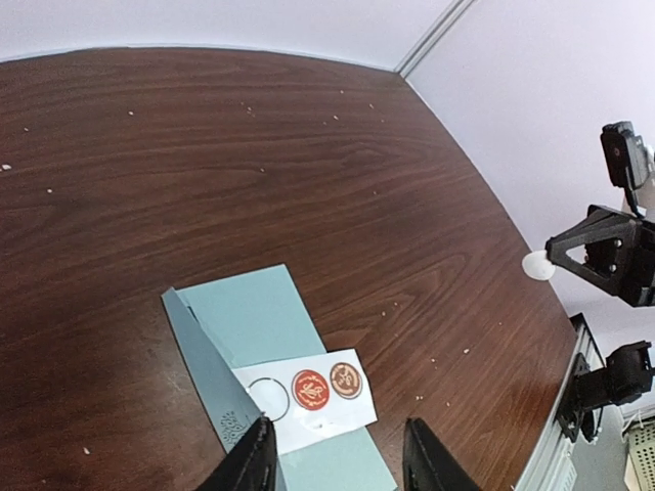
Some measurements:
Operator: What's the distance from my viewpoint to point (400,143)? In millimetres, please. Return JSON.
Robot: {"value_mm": 530}
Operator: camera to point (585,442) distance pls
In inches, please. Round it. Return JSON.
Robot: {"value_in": 17}
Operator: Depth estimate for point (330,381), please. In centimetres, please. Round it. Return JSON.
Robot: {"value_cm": 27}
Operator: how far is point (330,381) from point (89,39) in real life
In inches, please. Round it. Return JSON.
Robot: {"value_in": 19}
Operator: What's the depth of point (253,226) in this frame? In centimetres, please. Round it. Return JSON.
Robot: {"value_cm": 31}
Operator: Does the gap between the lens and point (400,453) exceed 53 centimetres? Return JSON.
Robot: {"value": false}
